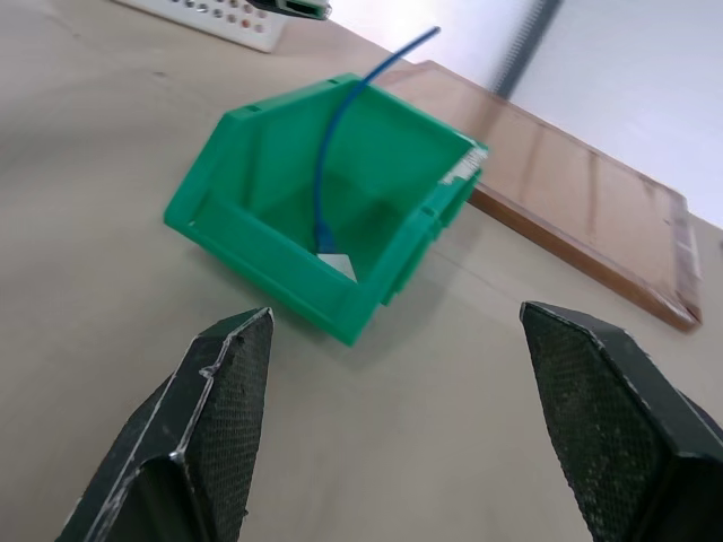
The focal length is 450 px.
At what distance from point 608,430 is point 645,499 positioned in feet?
0.033

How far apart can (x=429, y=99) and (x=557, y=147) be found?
0.591 ft

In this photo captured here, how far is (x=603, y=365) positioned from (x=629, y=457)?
0.014 metres

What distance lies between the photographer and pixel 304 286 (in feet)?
0.719

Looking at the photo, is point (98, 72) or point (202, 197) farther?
point (98, 72)

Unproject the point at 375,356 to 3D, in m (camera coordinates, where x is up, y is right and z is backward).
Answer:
(-0.045, 0.011, -0.238)

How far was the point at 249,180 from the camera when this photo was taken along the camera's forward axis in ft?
0.818

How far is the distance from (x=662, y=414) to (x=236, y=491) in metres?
0.065

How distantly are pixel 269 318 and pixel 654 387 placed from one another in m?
0.073

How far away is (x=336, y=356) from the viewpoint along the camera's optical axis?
0.231 m

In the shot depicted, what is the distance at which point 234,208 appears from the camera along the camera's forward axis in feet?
0.737

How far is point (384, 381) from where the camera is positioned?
227 mm

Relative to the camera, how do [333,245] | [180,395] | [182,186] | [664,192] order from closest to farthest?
1. [180,395]
2. [182,186]
3. [333,245]
4. [664,192]

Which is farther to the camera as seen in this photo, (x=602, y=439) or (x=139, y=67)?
(x=139, y=67)

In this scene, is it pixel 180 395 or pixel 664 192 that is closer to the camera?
pixel 180 395

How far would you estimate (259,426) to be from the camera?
0.090 meters

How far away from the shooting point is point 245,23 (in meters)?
0.471

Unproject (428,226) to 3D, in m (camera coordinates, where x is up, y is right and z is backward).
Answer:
(0.023, 0.037, -0.226)

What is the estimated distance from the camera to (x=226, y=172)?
0.749 ft

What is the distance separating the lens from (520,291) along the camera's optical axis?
33.0cm

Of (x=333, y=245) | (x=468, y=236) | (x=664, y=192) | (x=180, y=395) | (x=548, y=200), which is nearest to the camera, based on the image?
(x=180, y=395)

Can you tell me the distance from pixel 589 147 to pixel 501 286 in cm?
41.0

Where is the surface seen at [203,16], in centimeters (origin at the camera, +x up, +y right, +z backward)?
(27.0, -16.0, -46.6)
